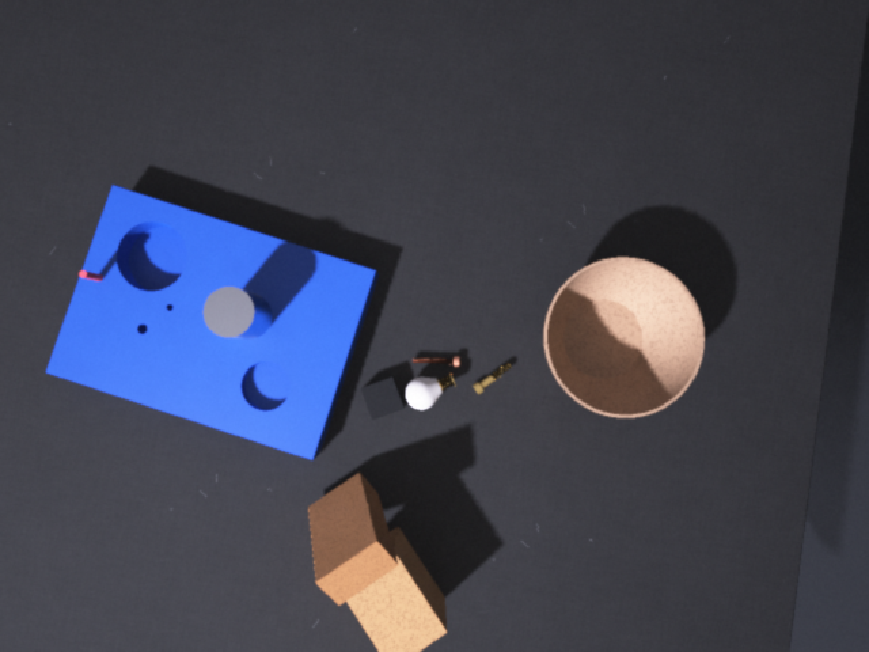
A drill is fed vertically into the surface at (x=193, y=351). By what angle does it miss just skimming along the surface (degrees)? roughly 90°
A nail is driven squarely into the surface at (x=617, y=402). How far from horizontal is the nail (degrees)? roughly 23°
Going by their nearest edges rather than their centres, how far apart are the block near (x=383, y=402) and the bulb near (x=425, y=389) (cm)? roughly 0.4 cm
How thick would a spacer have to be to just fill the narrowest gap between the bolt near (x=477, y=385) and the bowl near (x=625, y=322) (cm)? roughly 3.5 cm
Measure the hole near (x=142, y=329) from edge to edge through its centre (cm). roughly 0.8 cm
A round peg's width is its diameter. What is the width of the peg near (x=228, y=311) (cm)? roughly 3.5 cm
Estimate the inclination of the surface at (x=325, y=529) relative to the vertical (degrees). roughly 28°
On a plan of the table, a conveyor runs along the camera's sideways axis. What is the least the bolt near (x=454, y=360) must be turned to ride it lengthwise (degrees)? roughly 2°
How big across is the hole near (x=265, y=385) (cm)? roughly 3.7 cm
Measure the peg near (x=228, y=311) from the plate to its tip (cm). roughly 4.5 cm
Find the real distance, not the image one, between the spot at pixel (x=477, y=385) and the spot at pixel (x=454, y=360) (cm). roughly 2.6 cm
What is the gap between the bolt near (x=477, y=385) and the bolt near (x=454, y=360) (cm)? roughly 1.8 cm
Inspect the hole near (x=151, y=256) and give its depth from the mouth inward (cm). roughly 1.8 cm
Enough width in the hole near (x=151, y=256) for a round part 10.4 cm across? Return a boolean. false
